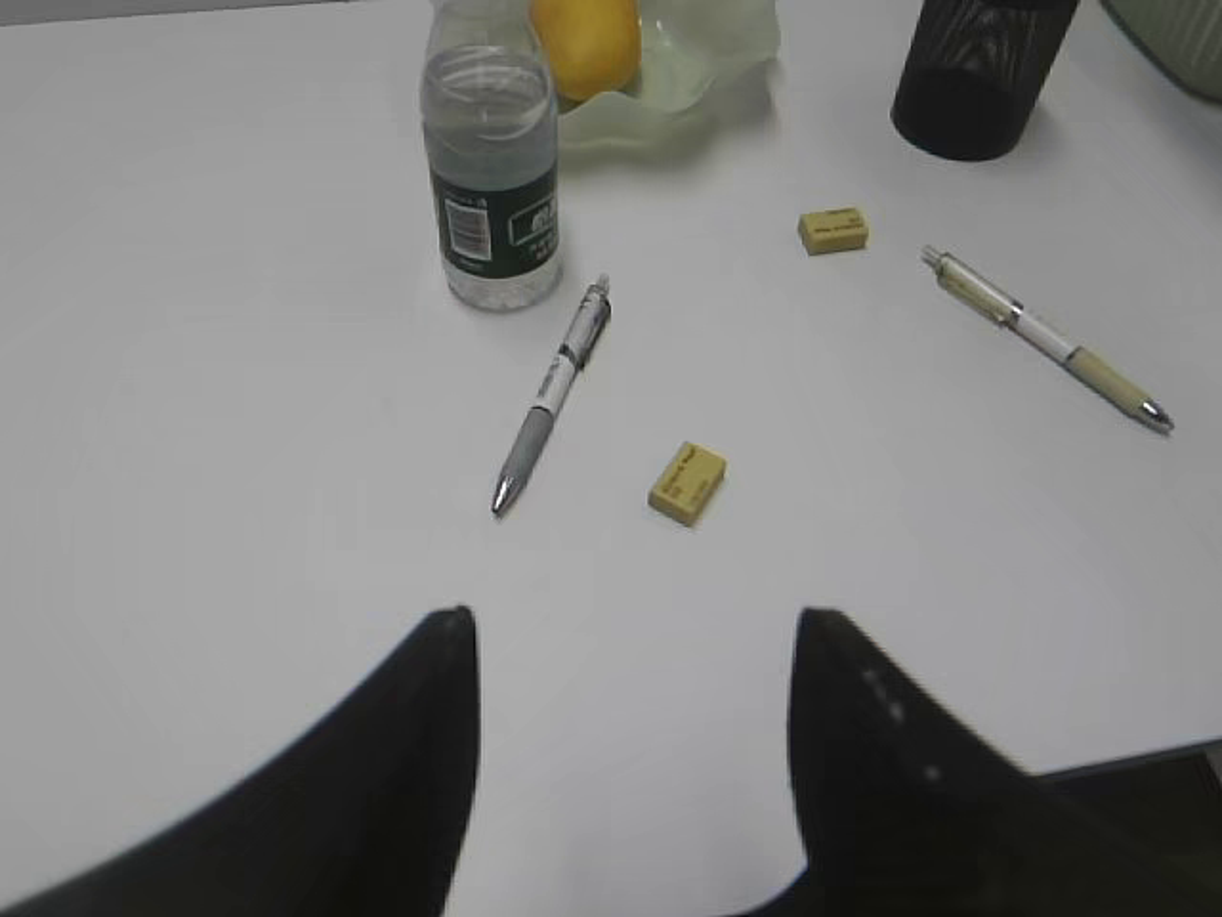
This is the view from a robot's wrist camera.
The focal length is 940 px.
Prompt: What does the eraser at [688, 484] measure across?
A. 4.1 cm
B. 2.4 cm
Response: B

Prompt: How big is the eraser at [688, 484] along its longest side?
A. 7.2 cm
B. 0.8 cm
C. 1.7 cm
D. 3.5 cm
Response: D

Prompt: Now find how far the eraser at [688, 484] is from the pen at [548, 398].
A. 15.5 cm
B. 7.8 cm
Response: B

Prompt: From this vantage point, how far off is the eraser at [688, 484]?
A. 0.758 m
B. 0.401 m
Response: B

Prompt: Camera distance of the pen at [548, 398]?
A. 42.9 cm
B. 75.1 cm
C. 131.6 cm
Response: A

